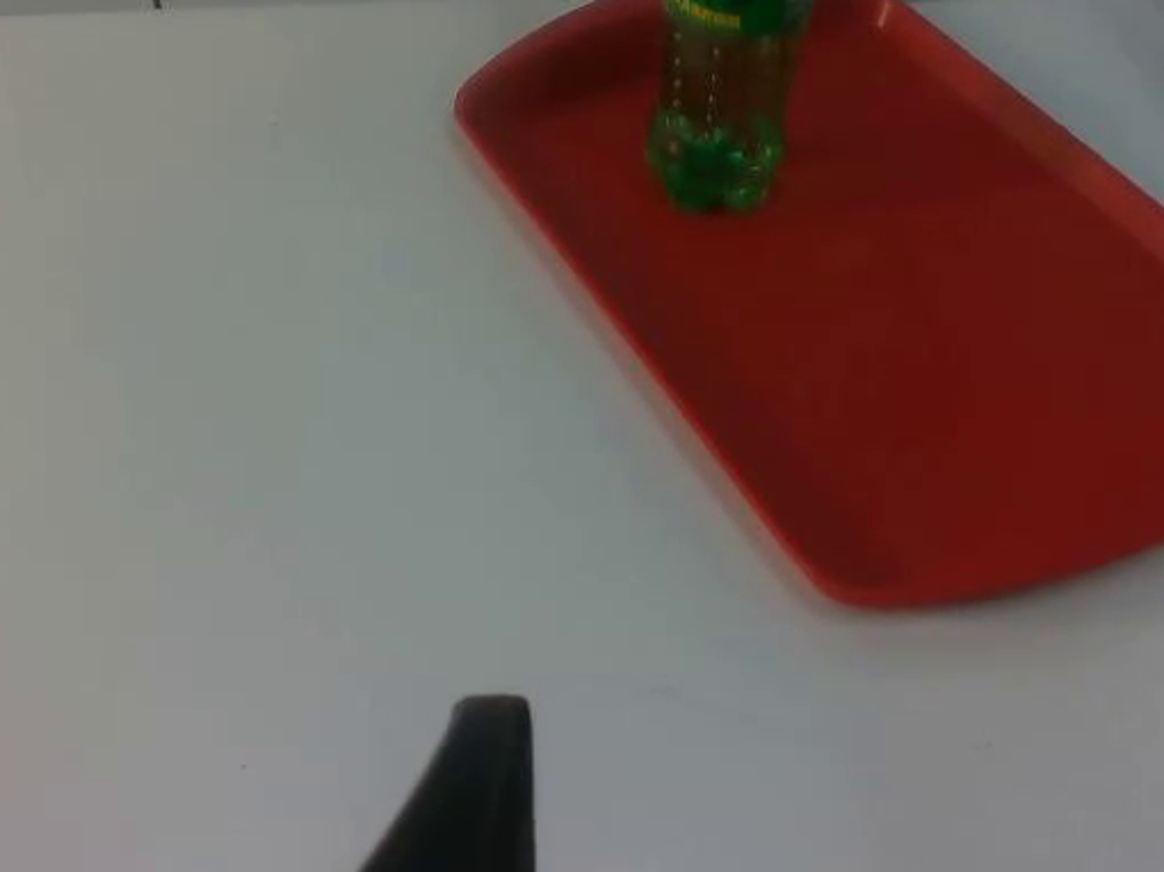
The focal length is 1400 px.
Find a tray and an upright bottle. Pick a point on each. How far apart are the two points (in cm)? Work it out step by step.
Tray: pixel (977, 359), depth ≈ 57.4 cm
Upright bottle: pixel (738, 19), depth ≈ 56.0 cm
Gap across the image ≈ 16.8 cm
Depth gap = 57.4 − 56.0 = 1.4 cm
Total distance = √(gap across the image² + depth gap²) = √(16.8² + 1.4²) = 16.9 cm
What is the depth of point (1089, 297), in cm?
60.2
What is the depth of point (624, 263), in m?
0.609
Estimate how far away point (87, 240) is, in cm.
61.5
